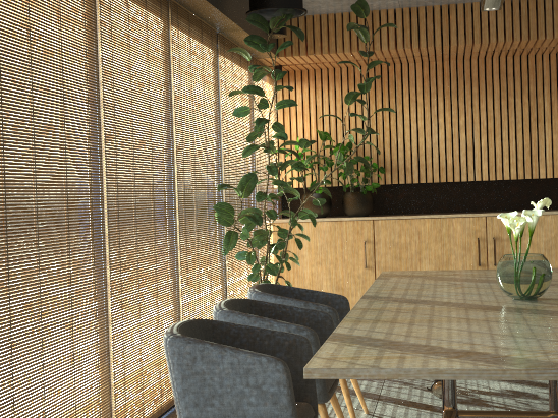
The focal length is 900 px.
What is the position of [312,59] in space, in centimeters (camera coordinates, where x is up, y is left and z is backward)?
(167, -37, -1012)

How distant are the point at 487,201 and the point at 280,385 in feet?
24.2

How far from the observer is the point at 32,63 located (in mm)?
4484

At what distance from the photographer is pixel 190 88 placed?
288 inches

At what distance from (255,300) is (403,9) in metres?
5.15

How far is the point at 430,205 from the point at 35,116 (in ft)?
23.4

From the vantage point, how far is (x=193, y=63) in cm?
747

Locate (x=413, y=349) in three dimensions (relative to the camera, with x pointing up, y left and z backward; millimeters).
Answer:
(-538, -516, -3470)

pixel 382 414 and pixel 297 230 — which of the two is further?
pixel 297 230

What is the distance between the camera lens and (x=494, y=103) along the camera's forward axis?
10.6 meters

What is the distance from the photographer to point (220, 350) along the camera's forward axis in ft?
13.1

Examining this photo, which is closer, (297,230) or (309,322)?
(309,322)

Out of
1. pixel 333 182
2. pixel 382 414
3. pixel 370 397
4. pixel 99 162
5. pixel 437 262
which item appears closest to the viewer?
pixel 99 162

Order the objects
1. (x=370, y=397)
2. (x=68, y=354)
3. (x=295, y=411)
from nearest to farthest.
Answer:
1. (x=295, y=411)
2. (x=68, y=354)
3. (x=370, y=397)

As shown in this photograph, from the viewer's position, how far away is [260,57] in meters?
9.87

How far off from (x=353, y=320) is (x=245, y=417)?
0.71 metres

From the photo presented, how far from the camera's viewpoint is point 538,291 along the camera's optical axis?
482cm

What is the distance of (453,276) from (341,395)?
1312 mm

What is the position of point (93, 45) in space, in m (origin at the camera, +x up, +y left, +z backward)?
(0.97, 1.10, -5.30)

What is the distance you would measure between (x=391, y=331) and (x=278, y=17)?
4178 millimetres

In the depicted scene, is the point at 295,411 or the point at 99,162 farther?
the point at 99,162

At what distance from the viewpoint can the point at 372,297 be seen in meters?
5.26

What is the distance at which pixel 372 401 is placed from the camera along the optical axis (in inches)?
263
